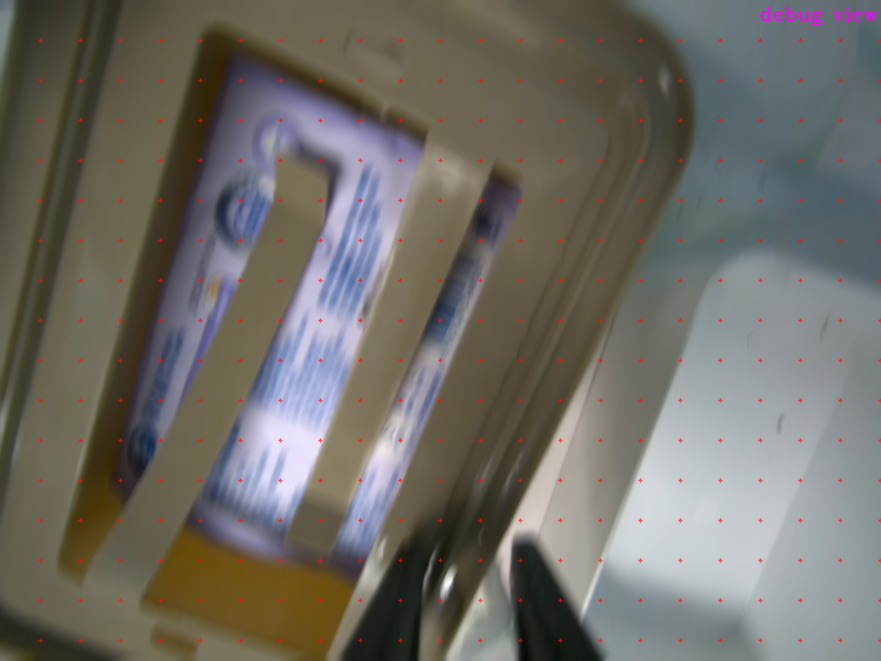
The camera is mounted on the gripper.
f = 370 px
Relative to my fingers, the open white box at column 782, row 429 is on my right.
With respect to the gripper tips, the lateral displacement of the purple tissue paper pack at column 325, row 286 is 3.6 cm to the left.
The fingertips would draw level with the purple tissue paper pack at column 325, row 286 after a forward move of 3.0 cm.
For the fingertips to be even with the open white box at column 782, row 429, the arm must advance 9.2 cm.
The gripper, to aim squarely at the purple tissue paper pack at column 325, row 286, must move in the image up.
